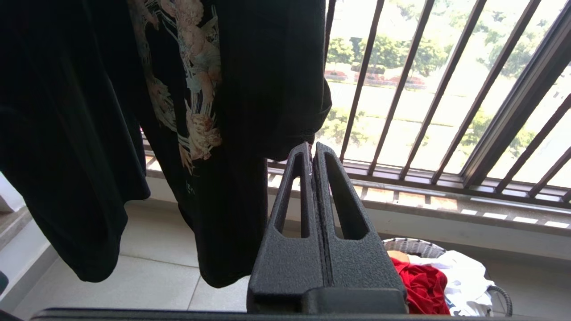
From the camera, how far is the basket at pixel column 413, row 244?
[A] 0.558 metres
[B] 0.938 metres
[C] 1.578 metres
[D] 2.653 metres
B
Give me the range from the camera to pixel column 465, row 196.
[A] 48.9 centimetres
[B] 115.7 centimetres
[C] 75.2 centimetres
B
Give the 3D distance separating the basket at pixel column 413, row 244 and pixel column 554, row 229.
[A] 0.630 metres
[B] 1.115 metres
A
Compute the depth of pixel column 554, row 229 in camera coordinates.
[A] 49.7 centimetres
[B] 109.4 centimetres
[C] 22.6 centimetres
B
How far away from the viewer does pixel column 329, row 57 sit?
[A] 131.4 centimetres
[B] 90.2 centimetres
B
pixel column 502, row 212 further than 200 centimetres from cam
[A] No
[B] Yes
A
